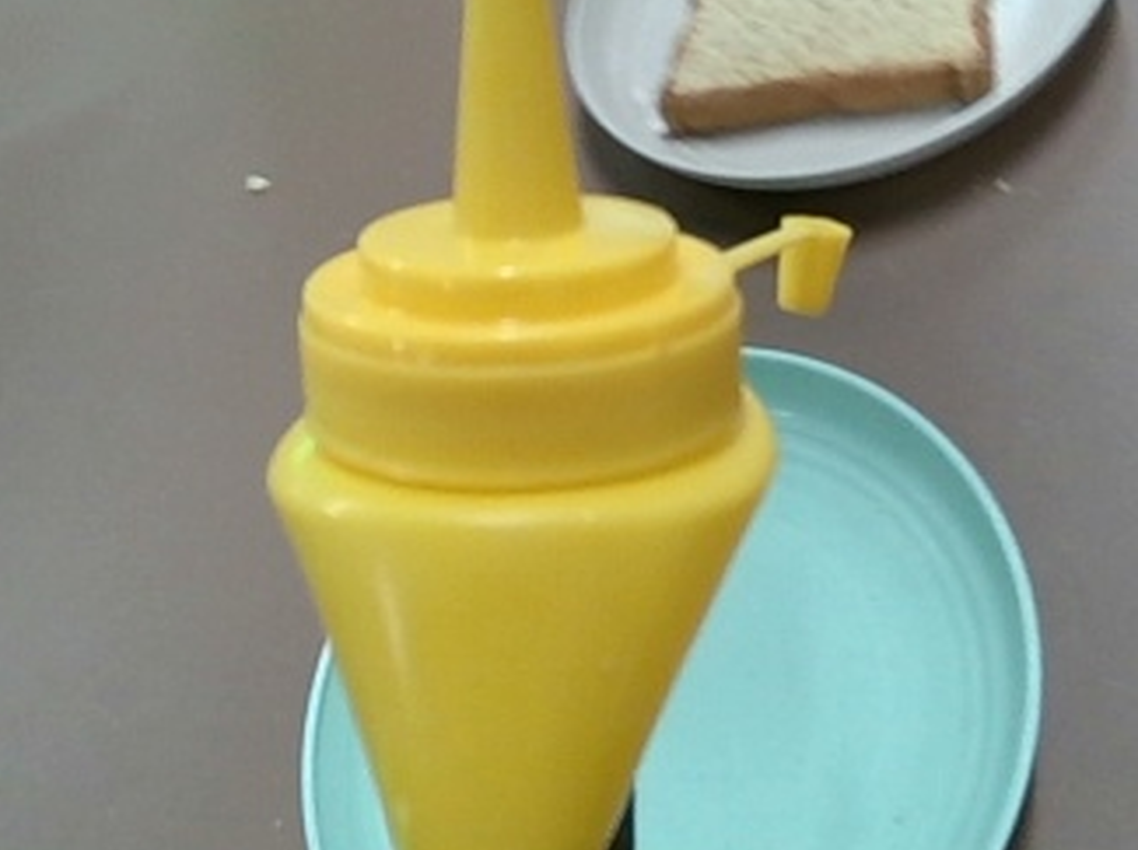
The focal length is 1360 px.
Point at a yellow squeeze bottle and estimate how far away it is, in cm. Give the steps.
Position in the image: (519, 477)
Opposite edges: (274, 454), (710, 596)
Size in the image = √((710 - 274)² + (596 - 454)²) = 459 px
Actual size ≈ 3.6 cm
Depth = focal length × actual size / size in the image = 1360 × 3.6 / 459 = 10.7 cm
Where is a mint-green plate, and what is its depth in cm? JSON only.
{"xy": [845, 732], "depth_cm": 33.9}
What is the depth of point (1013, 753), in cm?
30.4
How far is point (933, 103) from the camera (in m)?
0.444
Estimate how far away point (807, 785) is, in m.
0.335
